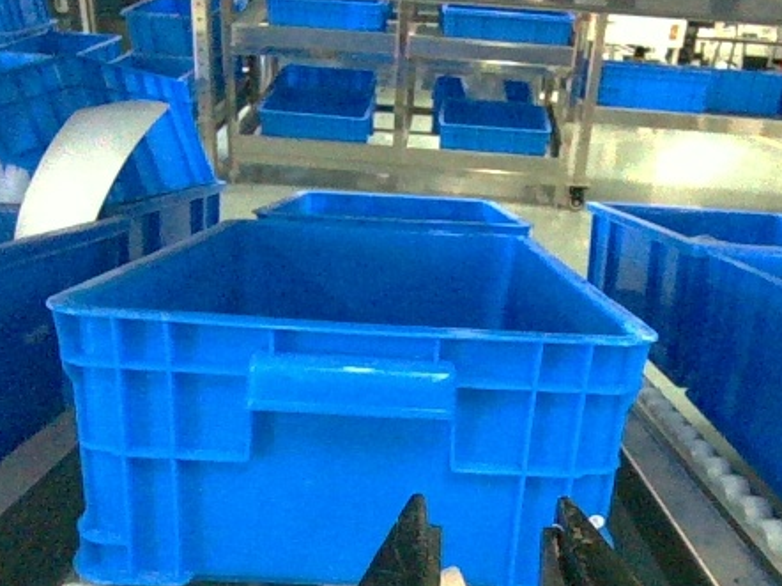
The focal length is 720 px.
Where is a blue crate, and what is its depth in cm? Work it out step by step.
Position in the image: (338, 377)
Opposite edges: (75, 397), (625, 415)
Size in pixels = √((625 - 75)² + (415 - 397)²) = 550 px
Physical size ≈ 28.0 cm
Depth = focal length × physical size / size in pixels = 720 × 28.0 / 550 = 36.7 cm
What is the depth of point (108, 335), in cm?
34.6
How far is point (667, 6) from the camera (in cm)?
100.9
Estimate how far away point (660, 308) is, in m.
0.83
